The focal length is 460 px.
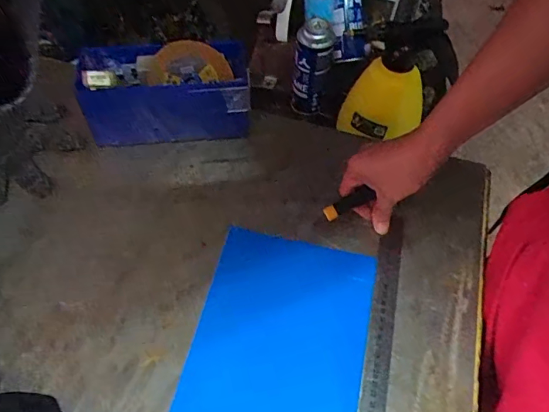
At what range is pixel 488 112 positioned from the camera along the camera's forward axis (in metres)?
0.46

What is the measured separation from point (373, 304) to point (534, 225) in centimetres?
18.2

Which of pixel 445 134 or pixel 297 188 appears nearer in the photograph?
pixel 445 134

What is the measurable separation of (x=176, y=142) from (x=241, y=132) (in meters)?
0.09

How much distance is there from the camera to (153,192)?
59.4cm

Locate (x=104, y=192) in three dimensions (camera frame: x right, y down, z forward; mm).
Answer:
(-219, -17, 599)

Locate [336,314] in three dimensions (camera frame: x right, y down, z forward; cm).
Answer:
(7.0, 12.3, 52.8)

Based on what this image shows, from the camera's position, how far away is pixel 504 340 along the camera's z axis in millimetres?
462

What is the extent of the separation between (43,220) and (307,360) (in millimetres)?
357

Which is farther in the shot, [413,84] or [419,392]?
[413,84]

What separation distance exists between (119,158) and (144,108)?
0.09 metres

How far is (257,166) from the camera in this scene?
61.9 centimetres

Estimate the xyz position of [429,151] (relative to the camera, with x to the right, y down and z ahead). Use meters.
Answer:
(0.164, -0.058, 0.495)

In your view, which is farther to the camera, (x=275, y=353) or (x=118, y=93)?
(x=118, y=93)

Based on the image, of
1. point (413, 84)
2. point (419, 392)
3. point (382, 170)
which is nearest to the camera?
point (419, 392)

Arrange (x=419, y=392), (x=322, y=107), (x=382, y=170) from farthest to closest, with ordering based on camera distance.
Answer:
(x=322, y=107) → (x=382, y=170) → (x=419, y=392)

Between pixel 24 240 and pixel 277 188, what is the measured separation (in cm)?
31.3

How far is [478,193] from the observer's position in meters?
0.60

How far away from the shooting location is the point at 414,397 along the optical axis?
0.47 metres

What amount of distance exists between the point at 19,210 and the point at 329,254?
384 mm

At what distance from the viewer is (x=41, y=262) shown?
535mm

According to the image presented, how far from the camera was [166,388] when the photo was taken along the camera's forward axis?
0.46m

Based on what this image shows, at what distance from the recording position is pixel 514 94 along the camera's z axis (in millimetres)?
444
